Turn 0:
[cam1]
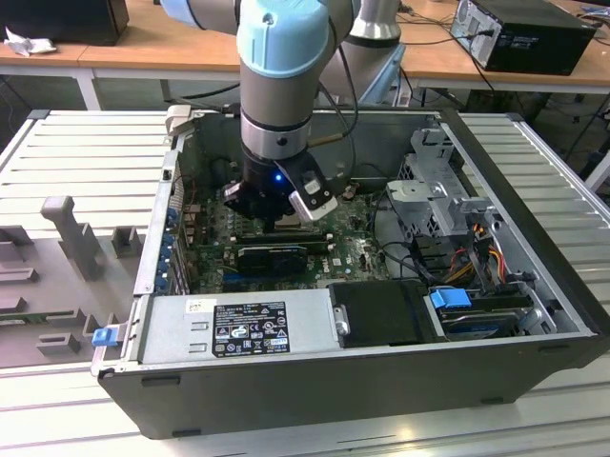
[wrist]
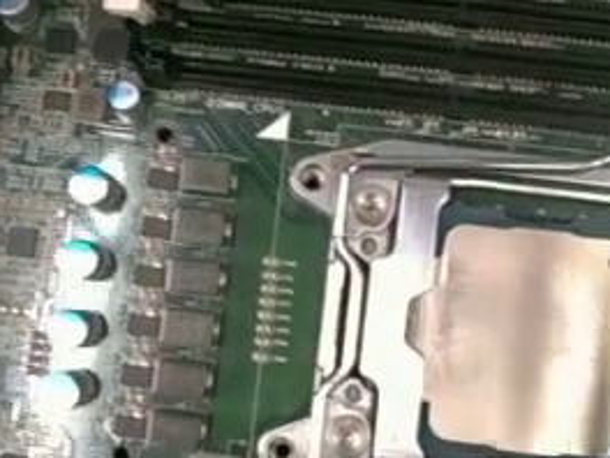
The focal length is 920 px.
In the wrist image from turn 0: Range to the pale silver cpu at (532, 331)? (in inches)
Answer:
7.1 inches
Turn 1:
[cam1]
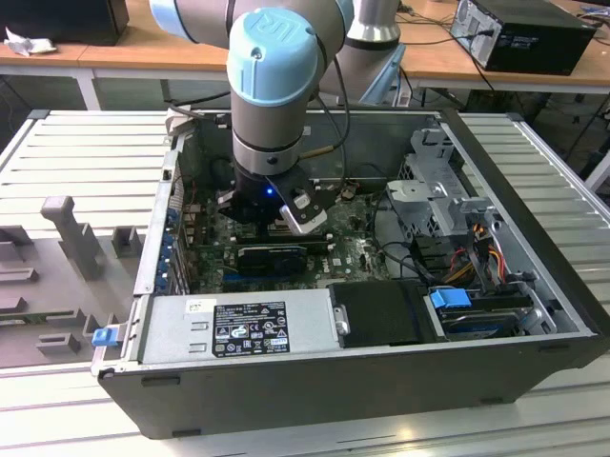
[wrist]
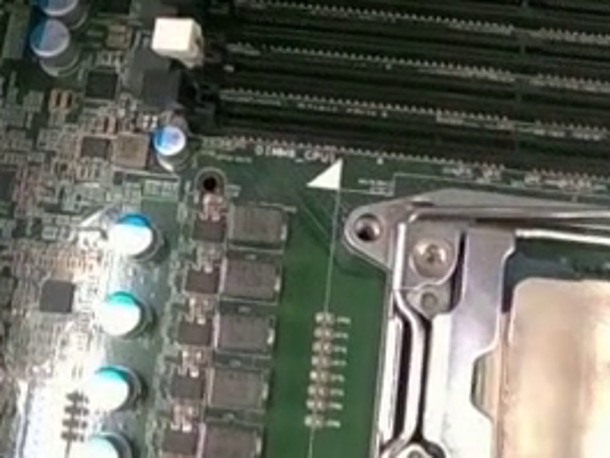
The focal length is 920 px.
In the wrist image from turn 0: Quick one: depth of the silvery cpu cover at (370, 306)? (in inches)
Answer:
7.2 inches
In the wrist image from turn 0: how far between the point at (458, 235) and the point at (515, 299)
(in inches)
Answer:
0.7 inches
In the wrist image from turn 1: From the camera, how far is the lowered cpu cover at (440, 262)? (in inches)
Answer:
6.9 inches
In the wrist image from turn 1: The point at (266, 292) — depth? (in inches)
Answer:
6.8 inches
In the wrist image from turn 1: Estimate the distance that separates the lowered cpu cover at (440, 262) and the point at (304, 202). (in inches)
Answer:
1.2 inches
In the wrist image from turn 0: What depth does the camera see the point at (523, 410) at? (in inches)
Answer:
7.1 inches
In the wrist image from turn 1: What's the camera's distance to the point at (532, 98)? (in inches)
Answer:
7.2 inches
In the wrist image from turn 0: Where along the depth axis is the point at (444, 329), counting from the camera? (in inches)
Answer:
7.1 inches
